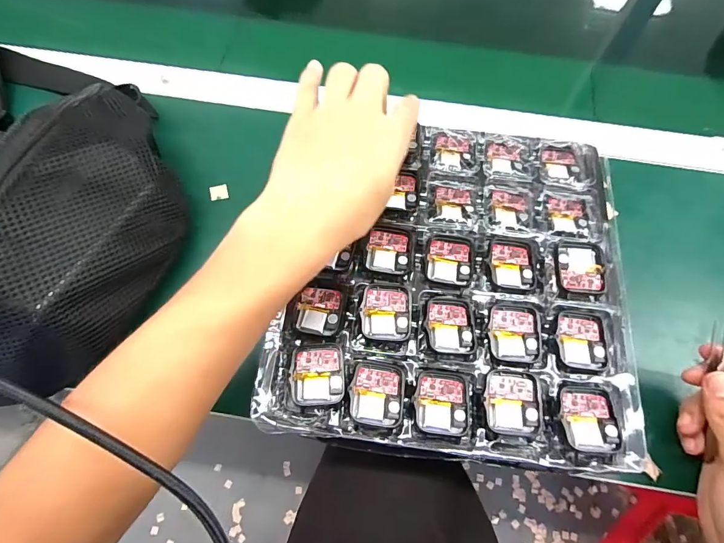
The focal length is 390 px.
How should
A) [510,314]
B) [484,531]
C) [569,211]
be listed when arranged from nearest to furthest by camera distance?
[510,314] → [569,211] → [484,531]

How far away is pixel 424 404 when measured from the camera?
0.270 metres

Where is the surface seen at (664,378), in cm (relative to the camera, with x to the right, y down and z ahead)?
(25.5, 9.0, 32.7)

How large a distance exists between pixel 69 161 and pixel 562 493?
43.54 inches

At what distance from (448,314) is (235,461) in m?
0.811

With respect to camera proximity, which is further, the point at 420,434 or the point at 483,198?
the point at 483,198

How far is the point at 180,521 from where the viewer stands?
0.844m

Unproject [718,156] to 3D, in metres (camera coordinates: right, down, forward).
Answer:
(0.361, -0.116, 0.400)

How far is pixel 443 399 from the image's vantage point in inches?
10.71

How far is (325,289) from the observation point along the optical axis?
301 mm

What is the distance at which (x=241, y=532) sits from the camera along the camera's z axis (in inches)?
33.34

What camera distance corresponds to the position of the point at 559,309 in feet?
0.966

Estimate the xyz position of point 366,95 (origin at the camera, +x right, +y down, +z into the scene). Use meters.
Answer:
(0.004, -0.119, 0.270)

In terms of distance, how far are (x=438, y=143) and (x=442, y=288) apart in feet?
0.489

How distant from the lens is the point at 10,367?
0.256 meters

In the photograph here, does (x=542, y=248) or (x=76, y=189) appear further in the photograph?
(x=542, y=248)

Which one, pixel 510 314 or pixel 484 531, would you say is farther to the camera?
pixel 484 531

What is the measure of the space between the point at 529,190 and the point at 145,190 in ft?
1.033

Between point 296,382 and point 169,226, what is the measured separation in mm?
166

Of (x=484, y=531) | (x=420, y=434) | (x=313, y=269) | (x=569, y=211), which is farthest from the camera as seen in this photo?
(x=484, y=531)

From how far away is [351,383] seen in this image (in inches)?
10.53

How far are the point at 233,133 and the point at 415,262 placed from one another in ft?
0.842

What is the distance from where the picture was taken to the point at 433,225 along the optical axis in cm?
32.9
